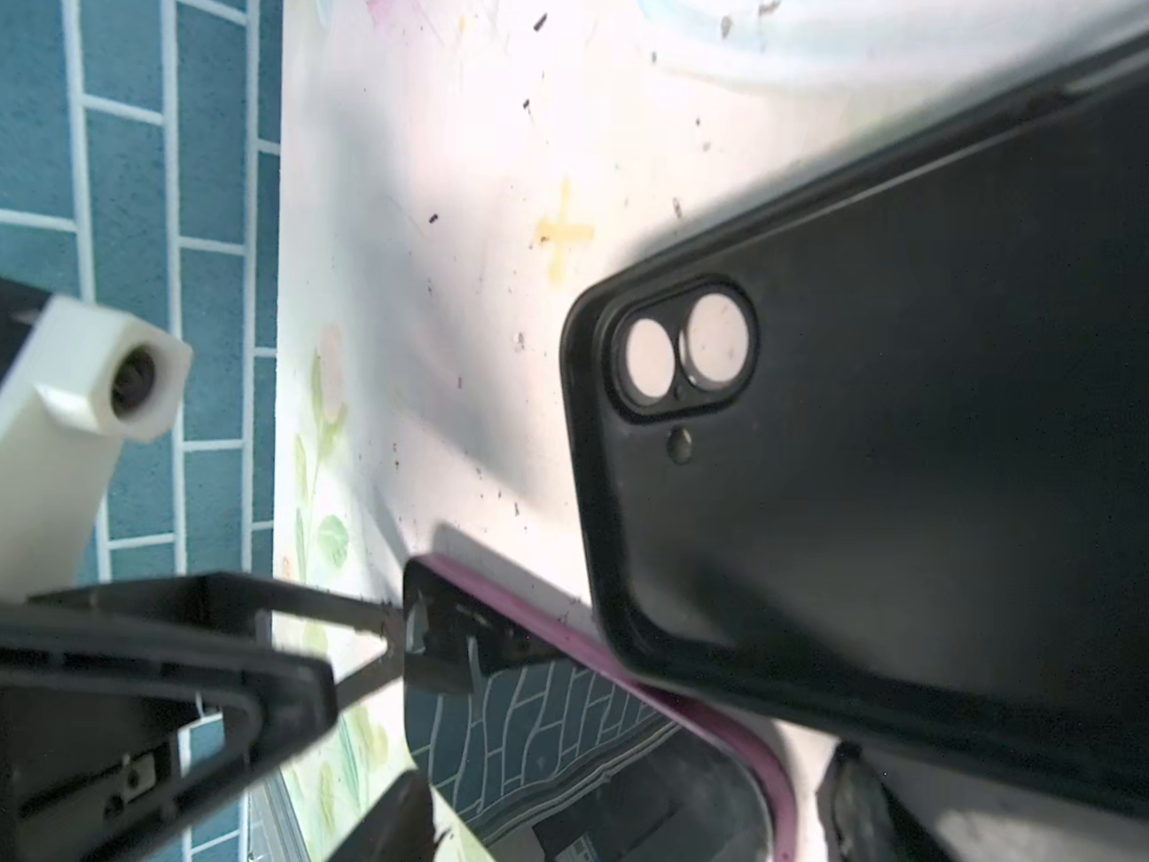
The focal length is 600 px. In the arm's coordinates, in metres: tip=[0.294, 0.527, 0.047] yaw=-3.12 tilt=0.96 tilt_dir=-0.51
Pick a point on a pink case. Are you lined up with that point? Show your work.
Pink case: at (683, 709)
Going straight down, the gripper lands at: (719, 744)
Gap right in the picture ≈ -0.009 m
Gap up in the picture ≈ 0.003 m
Picture right, in the arm's axes = (cos(yaw), sin(yaw)) = (cos(-3.12), sin(-3.12)) = (-1.000, -0.022)
Picture up, in the arm's axes = (-sin(yaw), cos(yaw)) = (0.022, -1.000)
Move = gap right · picture right + gap up · picture up = -0.009 · (-1.000, -0.022) + 0.003 · (0.022, -1.000) = (0.009, -0.003) m
Goal = tip + move = (0.294, 0.527) + (0.009, -0.003) = (0.303, 0.524) m
Distance to move = √(0.009² + (-0.003)²) = 0.009 m
Lined up (within 0.02 m)? 0.009 < 0.02, so yes
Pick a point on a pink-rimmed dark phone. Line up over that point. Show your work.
Pink-rimmed dark phone: at (619, 794)
Going straight down, the gripper lands at: (719, 744)
Gap right in the picture ≈ -0.026 m
Gap up in the picture ≈ -0.019 m
Picture right, in the arm's axes = (cos(yaw), sin(yaw)) = (cos(-3.12), sin(-3.12)) = (-1.000, -0.022)
Picture up, in the arm's axes = (-sin(yaw), cos(yaw)) = (0.022, -1.000)
Move = gap right · picture right + gap up · picture up = -0.026 · (-1.000, -0.022) + (-0.019) · (0.022, -1.000) = (0.026, 0.020) m
Goal = tip + move = (0.294, 0.527) + (0.026, 0.020) = (0.320, 0.547) m
Distance to move = √(0.026² + 0.020²) = 0.033 m
Lined up to begin with (within 0.02 m)? 0.033 ≥ 0.02, so no
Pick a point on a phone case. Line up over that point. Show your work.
Phone case: at (1044, 524)
Going straight down, the gripper lands at: (719, 744)
Gap right in the picture ≈ 0.049 m
Gap up in the picture ≈ 0.043 m
Picture right, in the arm's axes = (cos(yaw), sin(yaw)) = (cos(-3.12), sin(-3.12)) = (-1.000, -0.022)
Picture up, in the arm's axes = (-sin(yaw), cos(yaw)) = (0.022, -1.000)
Move = gap right · picture right + gap up · picture up = 0.049 · (-1.000, -0.022) + 0.043 · (0.022, -1.000) = (-0.048, -0.044) m
Goal = tip + move = (0.294, 0.527) + (-0.048, -0.044) = (0.246, 0.483) m
Distance to move = √((-0.048)² + (-0.044)²) = 0.065 m
Lined up to begin with (within 0.02 m)? 0.065 ≥ 0.02, so no
